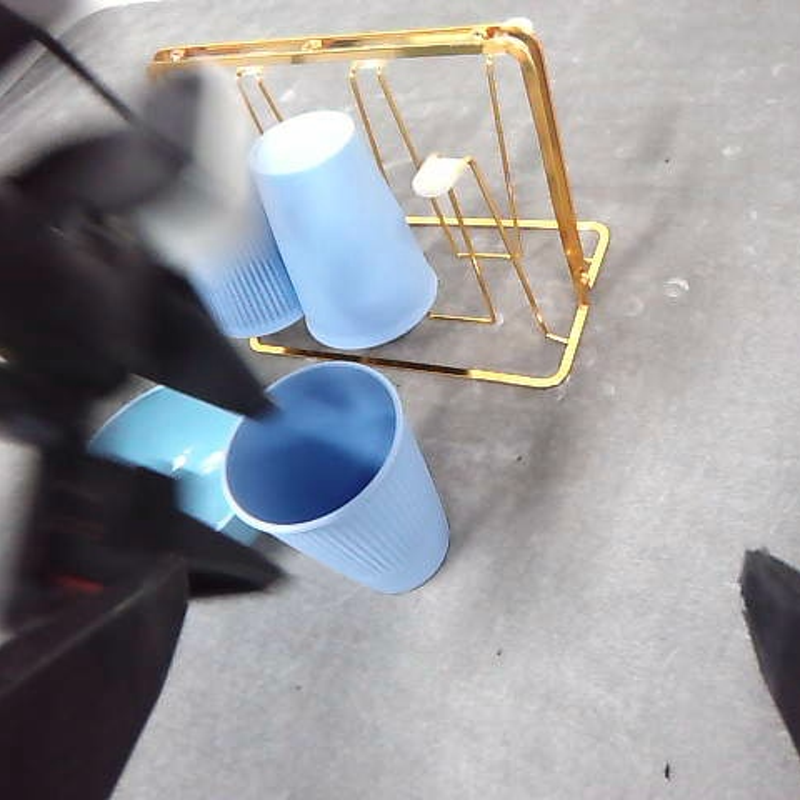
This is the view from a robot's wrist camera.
Prompt: Determine the axial distance between the fingertips and the ribbed blue cup at (325,474). Measure in cm.
Response: 22.7 cm

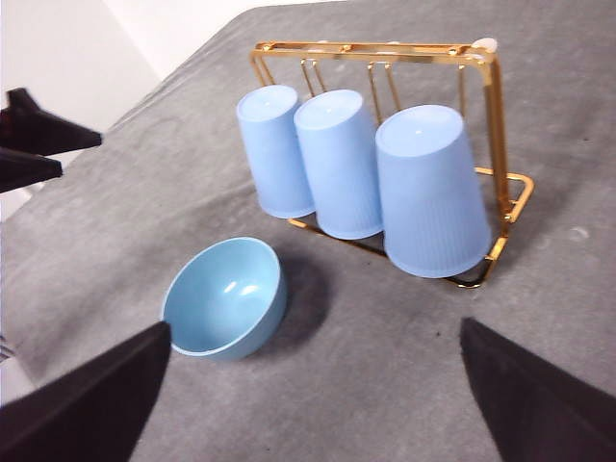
Prompt: Determine the axial distance between the fingertips and the bowl at (225,300). Measure in cm.
Response: 27.8 cm

